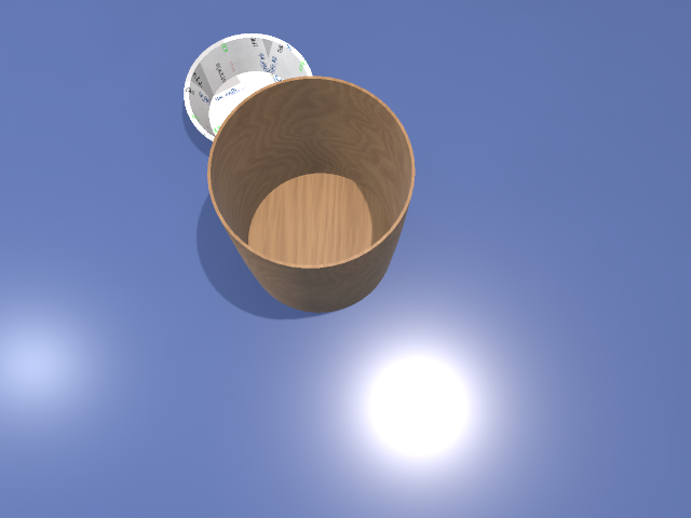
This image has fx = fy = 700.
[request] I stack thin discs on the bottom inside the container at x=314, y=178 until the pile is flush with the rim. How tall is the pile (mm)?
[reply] Approx. 85 mm.
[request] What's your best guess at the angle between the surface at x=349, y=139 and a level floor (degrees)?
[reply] Approx. 89 degrees.
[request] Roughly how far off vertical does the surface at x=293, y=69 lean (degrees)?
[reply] Approx. 14 degrees.
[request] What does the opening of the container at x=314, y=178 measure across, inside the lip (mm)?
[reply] Approx. 72 mm.
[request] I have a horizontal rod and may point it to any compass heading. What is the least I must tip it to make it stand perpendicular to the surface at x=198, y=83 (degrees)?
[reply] Approx. 14 degrees.
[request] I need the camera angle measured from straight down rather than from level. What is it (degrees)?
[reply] Approx. 16 degrees.
